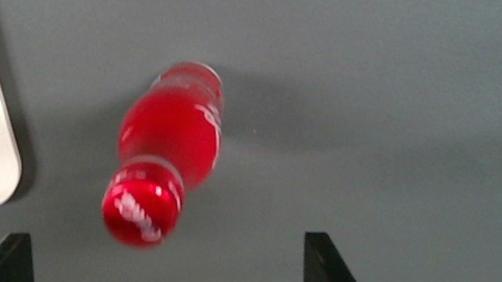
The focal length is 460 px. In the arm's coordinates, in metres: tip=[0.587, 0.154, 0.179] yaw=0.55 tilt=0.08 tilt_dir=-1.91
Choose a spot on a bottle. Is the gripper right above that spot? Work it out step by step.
Bottle: at (169, 142)
Spot straight below the gripper: (165, 231)
Gap right in the picture ≈ -0.002 m
Gap up in the picture ≈ 0.020 m
Picture right, in the arm's axes = (cos(yaw), sin(yaw)) = (cos(0.55), sin(0.55)) = (0.853, 0.523)
Picture up, in the arm's axes = (-sin(yaw), cos(yaw)) = (-0.523, 0.853)
Move = gap right · picture right + gap up · picture up = -0.002 · (0.853, 0.523) + 0.020 · (-0.523, 0.853) = (-0.012, 0.016) m
New position = tip + move = (0.587, 0.154) + (-0.012, 0.016) = (0.575, 0.170) m
Length of the move = √((-0.012)² + 0.016²) = 0.02000 m
Lined up (within 0.02 m)? 0.02000 ≥ 0.02, so no
